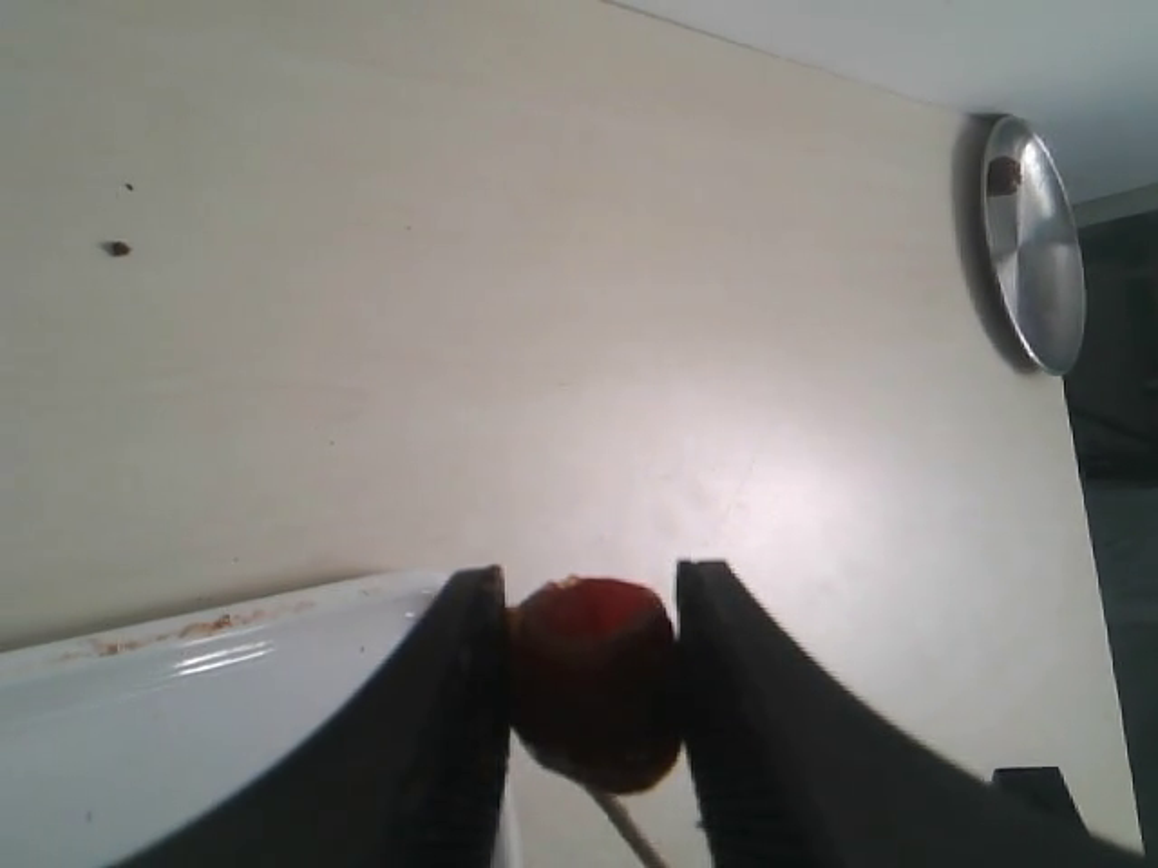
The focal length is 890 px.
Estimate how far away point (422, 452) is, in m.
0.293
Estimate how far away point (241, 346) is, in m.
0.255
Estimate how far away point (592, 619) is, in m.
0.113
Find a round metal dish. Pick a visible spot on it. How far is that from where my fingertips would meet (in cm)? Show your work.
Where the fingertips would meet: pixel (587, 630), depth: about 12.0 cm
Round metal dish: pixel (1032, 230), depth: about 75.3 cm
Ahead = object depth - fingertip depth = 75.3 - 12.0 = 63.3 cm
Right of the fingertips: about 38.1 cm
Down from the fingertips: about -16.9 cm
Total distance = sqrt(ahead^2 + right^2 + down^2) = sqrt(63.3^2 + 38.1^2 + (-16.9)^2) = 75.8 cm
